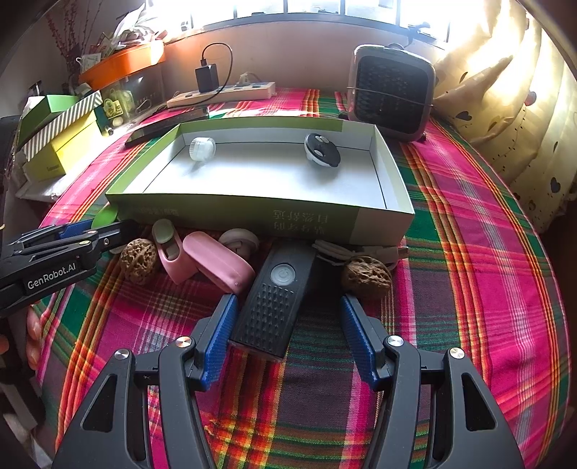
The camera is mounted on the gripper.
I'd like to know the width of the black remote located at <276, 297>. Just about 2.7 cm.
